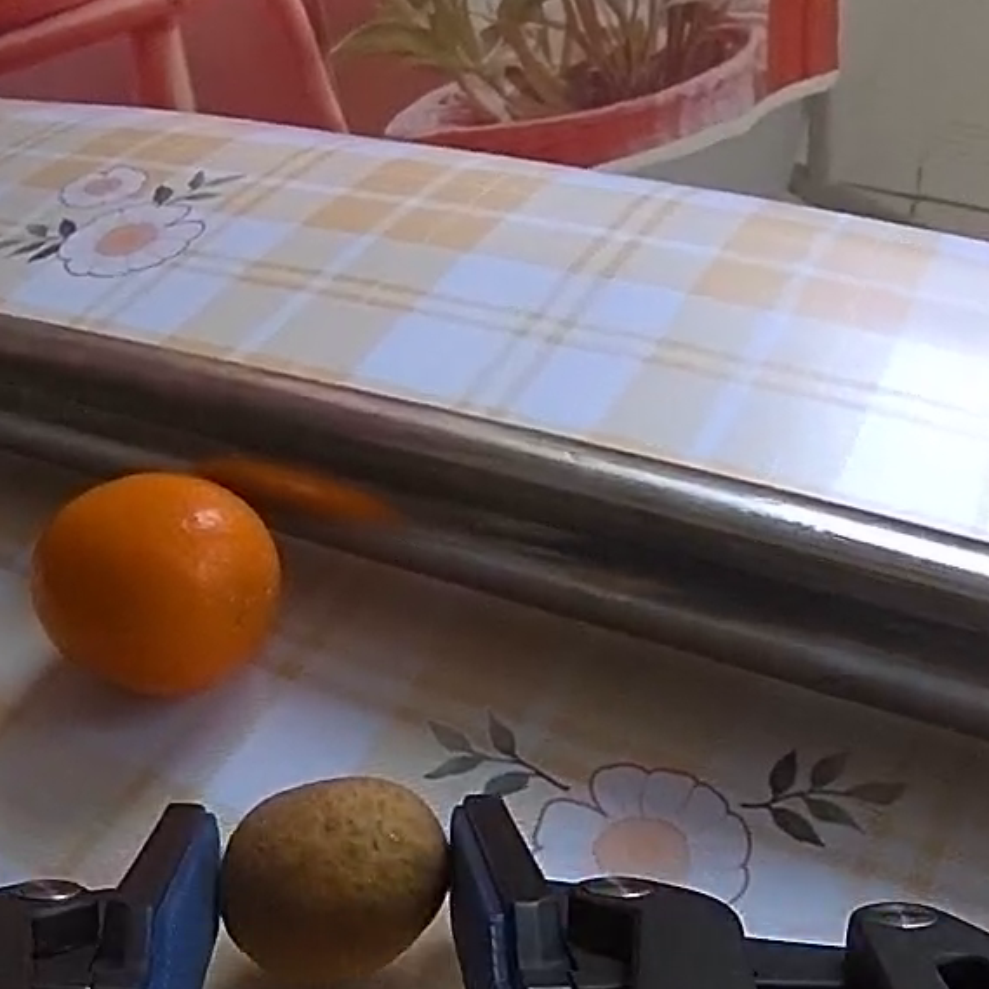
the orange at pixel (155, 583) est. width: 4 centimeters
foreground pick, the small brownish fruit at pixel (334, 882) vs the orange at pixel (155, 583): The small brownish fruit
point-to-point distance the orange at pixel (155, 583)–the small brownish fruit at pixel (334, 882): 7 centimeters
